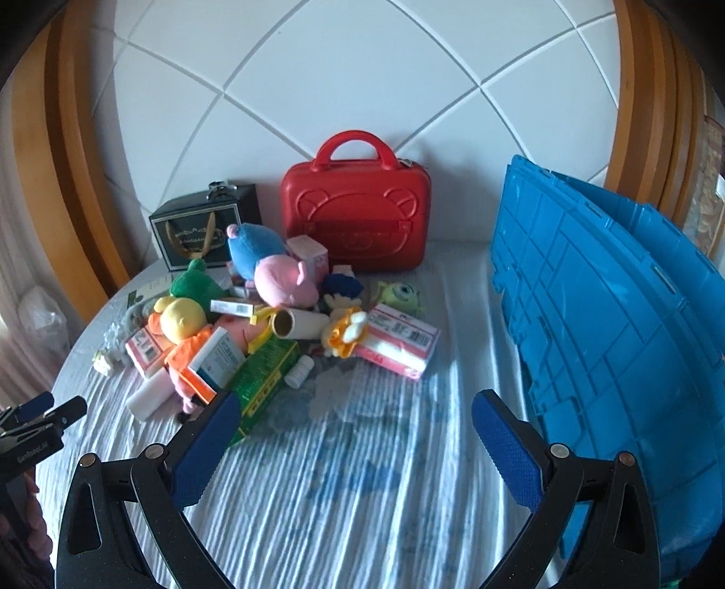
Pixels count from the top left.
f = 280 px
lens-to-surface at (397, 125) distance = 528 mm.
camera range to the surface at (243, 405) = 325 mm.
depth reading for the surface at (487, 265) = 624 mm.
